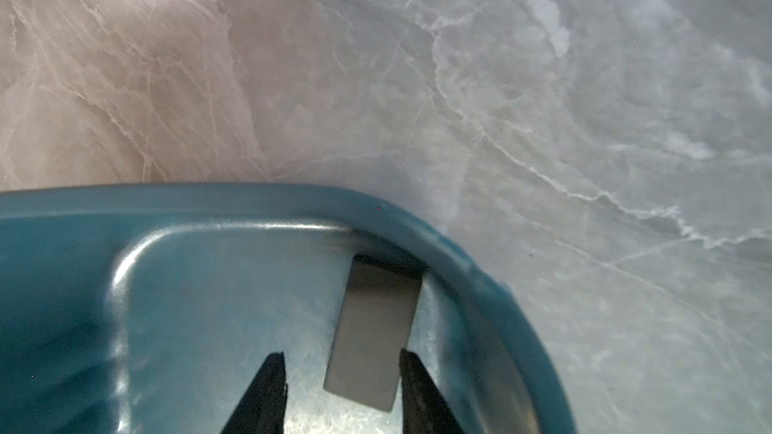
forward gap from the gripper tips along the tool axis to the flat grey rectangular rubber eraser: 0.018 metres.
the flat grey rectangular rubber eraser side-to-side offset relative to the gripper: 0.009 metres to the right.
